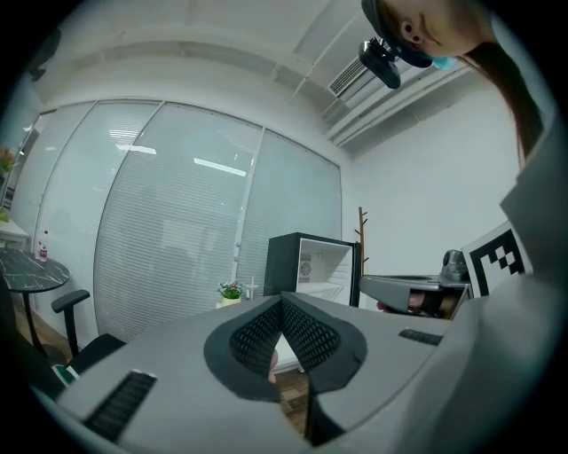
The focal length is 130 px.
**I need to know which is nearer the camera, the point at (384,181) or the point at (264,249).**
point at (264,249)

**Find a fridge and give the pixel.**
(311,271)

